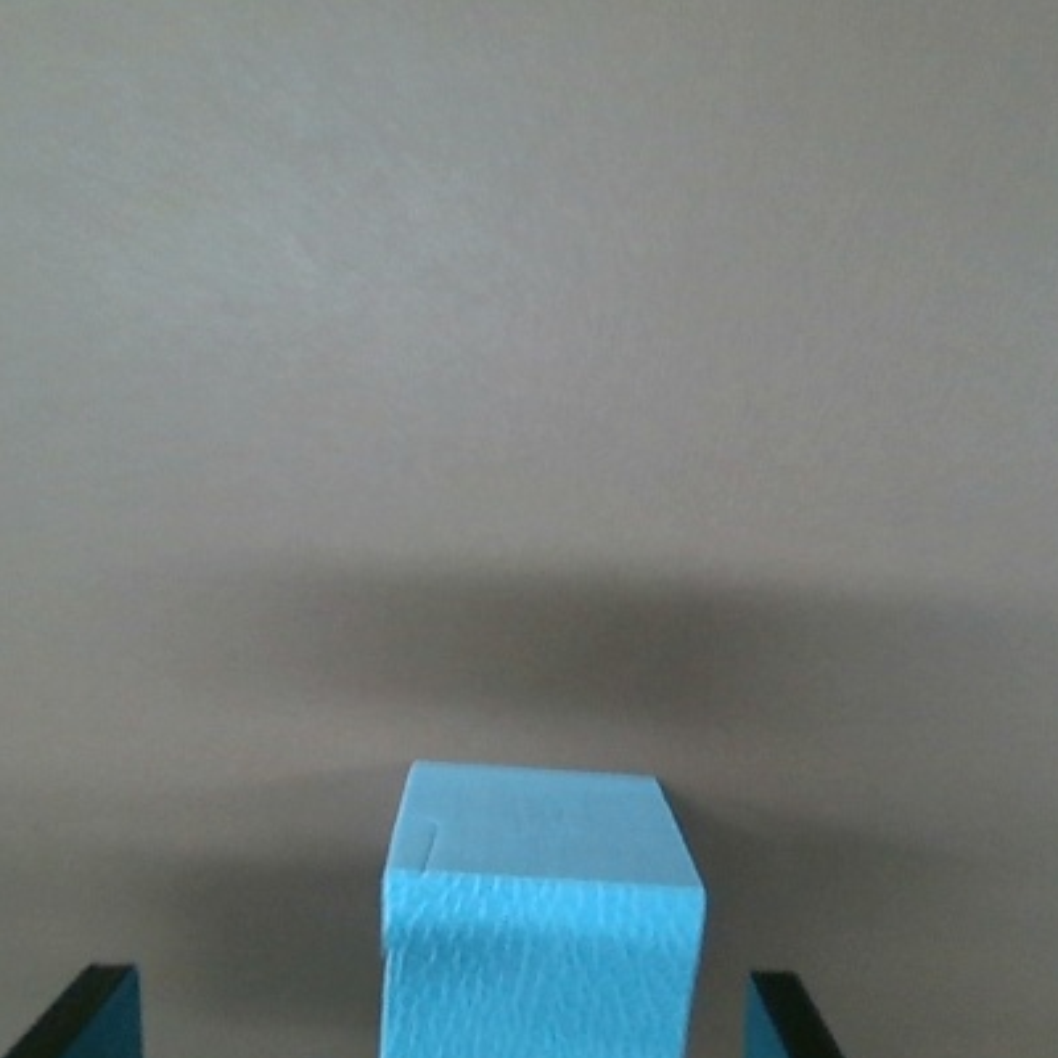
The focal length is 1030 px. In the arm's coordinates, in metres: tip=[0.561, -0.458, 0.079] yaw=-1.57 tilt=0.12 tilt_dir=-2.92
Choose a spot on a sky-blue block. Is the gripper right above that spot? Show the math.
Sky-blue block: pixel (538, 974)
Spot straight below the gripper: (449, 936)
Error right in the picture ≈ 0.016 m
Error up in the picture ≈ -0.008 m
Picture right, in the arm's axes = (cos(yaw), sin(yaw)) = (cos(-1.57), sin(-1.57)) = (0.001, -1.000)
Picture up, in the arm's axes = (-sin(yaw), cos(yaw)) = (1.000, 0.001)
Move = error right × picture right + error up × picture up = 0.016 × (0.001, -1.000) + (-0.008) × (1.000, 0.001) = (-0.008, -0.016) m
New position = tip + move = (0.561, -0.458) + (-0.008, -0.016) = (0.553, -0.474) m
Length of the move = √((-0.008)² + (-0.016)²) = 0.018 m
Lined up (within 0.02 m)? 0.018 < 0.02, so yes
